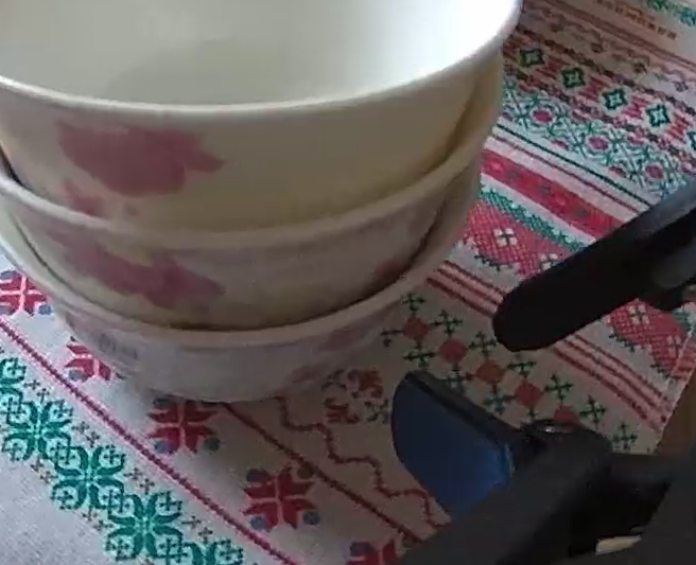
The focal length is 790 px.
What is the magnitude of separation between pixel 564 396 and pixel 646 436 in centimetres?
2.5

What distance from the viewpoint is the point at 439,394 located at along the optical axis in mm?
136

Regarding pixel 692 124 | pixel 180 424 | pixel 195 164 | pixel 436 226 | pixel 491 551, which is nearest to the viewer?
pixel 491 551

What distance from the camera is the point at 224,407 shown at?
182 millimetres

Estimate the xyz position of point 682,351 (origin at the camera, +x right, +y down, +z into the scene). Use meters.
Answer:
(0.096, 0.021, 0.210)

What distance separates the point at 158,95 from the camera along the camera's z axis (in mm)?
177

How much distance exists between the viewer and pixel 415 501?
0.173 metres

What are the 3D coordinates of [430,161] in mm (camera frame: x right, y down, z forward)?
(14, -19, 127)

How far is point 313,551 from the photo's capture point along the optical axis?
163 millimetres

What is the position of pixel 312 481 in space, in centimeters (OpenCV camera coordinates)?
(-0.7, 4.4, 17.4)

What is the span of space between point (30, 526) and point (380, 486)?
0.077m

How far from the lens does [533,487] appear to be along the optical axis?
0.091 m

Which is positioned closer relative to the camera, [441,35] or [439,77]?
[439,77]

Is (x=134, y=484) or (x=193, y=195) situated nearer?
(x=193, y=195)

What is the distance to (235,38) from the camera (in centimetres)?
18.3

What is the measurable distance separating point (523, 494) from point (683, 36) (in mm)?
293

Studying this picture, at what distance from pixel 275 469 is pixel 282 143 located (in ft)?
0.305

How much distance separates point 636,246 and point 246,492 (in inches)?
3.76

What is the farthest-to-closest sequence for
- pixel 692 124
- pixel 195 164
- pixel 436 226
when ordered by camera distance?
1. pixel 692 124
2. pixel 436 226
3. pixel 195 164

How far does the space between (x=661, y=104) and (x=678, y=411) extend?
12.5cm

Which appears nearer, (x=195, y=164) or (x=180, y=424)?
(x=195, y=164)

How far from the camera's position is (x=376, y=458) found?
17.9 cm

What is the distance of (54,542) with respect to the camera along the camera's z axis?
0.154 meters
